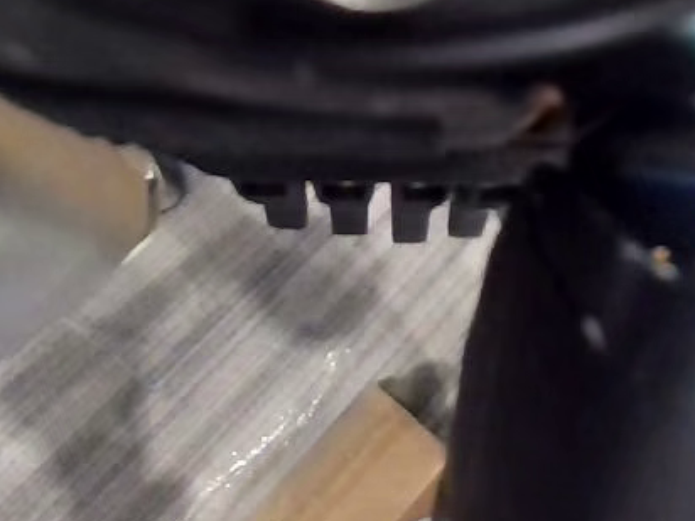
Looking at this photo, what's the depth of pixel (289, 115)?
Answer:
5.7 cm
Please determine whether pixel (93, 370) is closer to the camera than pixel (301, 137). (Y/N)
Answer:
N
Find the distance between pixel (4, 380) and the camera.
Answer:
58.4 cm
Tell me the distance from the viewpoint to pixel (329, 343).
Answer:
72.8 cm
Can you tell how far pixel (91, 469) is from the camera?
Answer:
64.2 cm
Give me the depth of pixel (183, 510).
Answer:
70.3 cm
